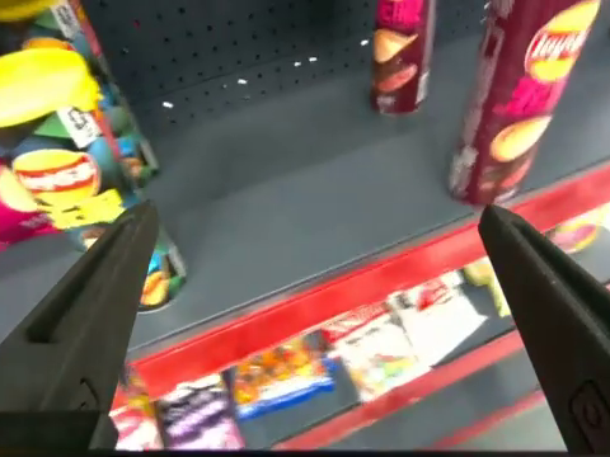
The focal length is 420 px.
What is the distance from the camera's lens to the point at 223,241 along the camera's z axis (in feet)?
1.347

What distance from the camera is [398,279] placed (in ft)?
1.279

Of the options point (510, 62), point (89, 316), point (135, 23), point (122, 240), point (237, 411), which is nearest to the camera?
point (89, 316)

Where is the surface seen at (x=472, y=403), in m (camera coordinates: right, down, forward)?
(0.399, 0.420, 1.014)

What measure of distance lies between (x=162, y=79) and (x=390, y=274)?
358 millimetres

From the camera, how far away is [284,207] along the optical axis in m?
0.434

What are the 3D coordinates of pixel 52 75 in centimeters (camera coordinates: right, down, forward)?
(-14.0, -8.5, 22.9)

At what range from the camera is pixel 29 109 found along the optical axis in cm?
21.8

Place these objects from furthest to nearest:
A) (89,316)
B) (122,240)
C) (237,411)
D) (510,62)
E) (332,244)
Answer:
(237,411) → (332,244) → (510,62) → (122,240) → (89,316)

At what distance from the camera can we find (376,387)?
70.5 cm

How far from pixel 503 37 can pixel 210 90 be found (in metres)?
0.351

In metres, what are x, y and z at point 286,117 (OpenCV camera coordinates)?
(-0.024, -0.141, 0.538)

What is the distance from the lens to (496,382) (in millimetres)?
1039

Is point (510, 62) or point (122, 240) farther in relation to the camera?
point (510, 62)

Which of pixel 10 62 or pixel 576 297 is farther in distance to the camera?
pixel 10 62

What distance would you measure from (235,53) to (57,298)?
495mm

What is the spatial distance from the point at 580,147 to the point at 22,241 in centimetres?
59.3

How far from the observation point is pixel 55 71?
0.231m

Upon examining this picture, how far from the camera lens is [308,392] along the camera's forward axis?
2.264ft

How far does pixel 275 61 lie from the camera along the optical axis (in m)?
0.546

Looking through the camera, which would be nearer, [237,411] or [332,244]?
[332,244]

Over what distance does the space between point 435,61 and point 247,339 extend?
1.479 feet

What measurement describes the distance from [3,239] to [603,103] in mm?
669
